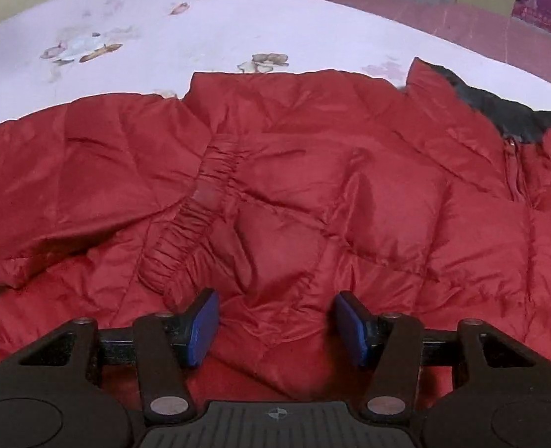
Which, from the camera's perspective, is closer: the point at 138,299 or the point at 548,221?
the point at 138,299

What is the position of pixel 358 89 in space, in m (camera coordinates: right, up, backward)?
(0.058, 0.093, -0.241)

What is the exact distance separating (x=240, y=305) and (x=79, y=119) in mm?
176

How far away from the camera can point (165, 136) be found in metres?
0.206

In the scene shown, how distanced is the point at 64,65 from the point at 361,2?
1.389 meters

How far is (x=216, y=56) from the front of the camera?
0.320 m

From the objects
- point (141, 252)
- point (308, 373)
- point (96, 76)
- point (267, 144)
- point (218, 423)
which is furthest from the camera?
point (96, 76)

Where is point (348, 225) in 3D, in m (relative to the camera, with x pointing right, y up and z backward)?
(0.031, -0.001, -0.158)

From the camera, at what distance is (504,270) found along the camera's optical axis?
0.141 metres

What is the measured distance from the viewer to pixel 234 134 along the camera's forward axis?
0.204 m

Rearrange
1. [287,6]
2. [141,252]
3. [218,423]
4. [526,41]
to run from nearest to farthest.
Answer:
[218,423]
[141,252]
[287,6]
[526,41]

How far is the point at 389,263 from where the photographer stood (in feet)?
0.486

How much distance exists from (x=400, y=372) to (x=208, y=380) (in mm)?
82

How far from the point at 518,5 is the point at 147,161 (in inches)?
89.09

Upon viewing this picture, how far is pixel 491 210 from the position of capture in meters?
0.163

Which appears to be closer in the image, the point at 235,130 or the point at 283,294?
the point at 283,294

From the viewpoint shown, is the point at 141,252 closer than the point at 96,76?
Yes

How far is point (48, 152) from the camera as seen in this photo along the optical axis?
206 millimetres

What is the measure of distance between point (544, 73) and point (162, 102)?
1304mm

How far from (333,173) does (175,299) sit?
90 millimetres

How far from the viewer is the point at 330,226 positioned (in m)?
0.156

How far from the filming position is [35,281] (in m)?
0.149

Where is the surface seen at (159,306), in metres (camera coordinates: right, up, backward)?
(-0.048, -0.034, -0.144)
